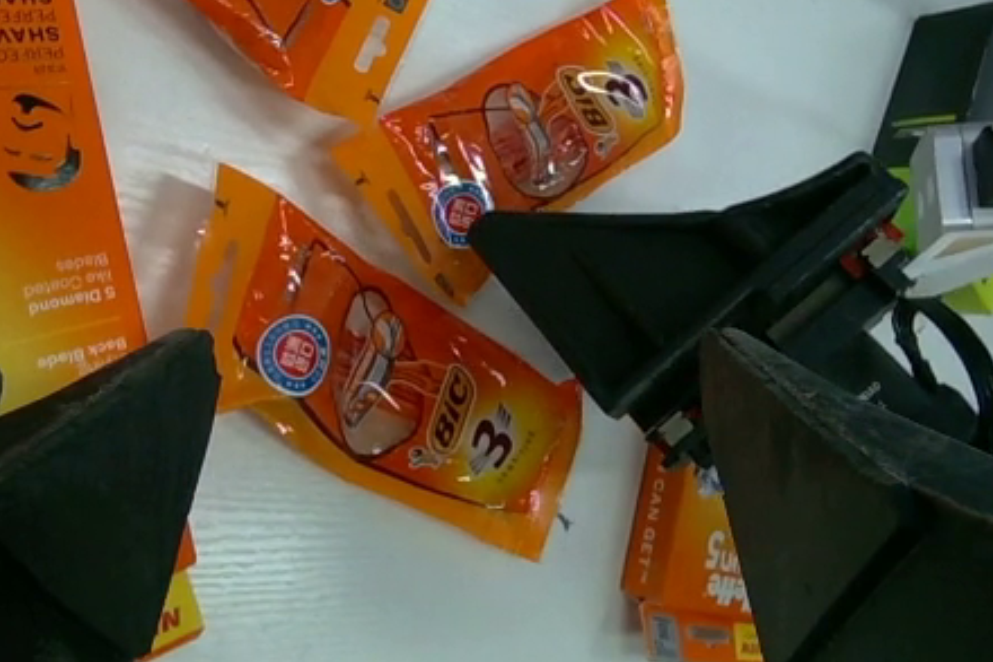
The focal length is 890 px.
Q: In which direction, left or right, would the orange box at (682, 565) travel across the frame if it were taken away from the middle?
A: right
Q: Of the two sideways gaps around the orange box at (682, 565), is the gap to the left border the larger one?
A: yes
